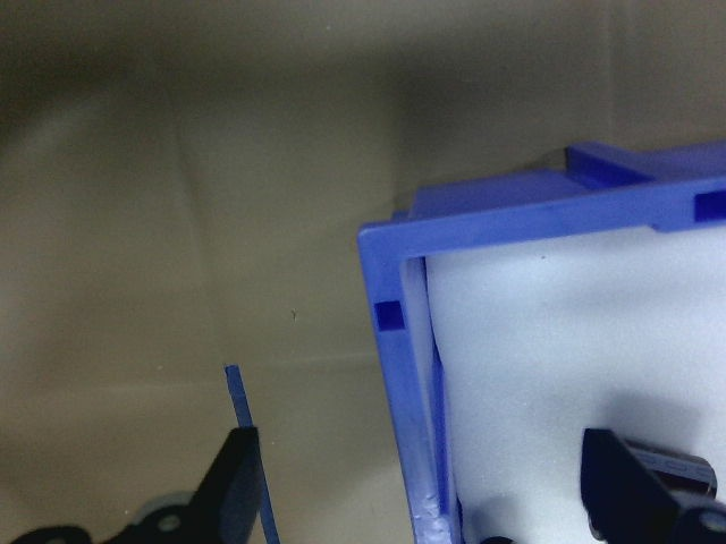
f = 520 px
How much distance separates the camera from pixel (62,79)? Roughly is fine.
30 centimetres.
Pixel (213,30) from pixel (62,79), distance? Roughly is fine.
9 centimetres.
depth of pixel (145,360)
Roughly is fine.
35 centimetres.
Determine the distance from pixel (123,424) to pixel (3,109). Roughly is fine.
22 centimetres.
